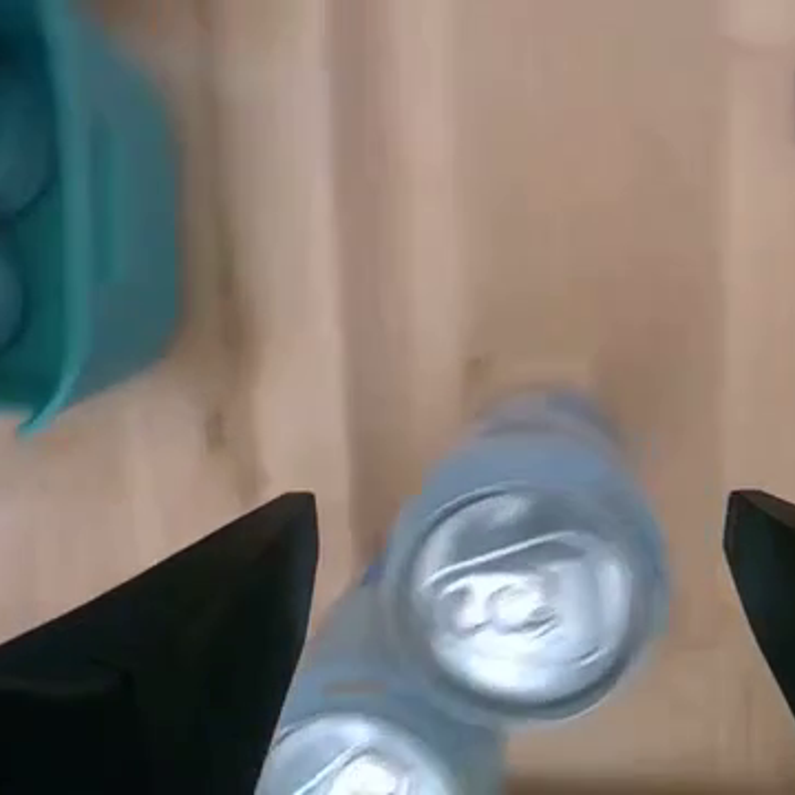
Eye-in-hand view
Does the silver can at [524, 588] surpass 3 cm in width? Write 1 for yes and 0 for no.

1

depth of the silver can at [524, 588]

Maybe 5.9 in.

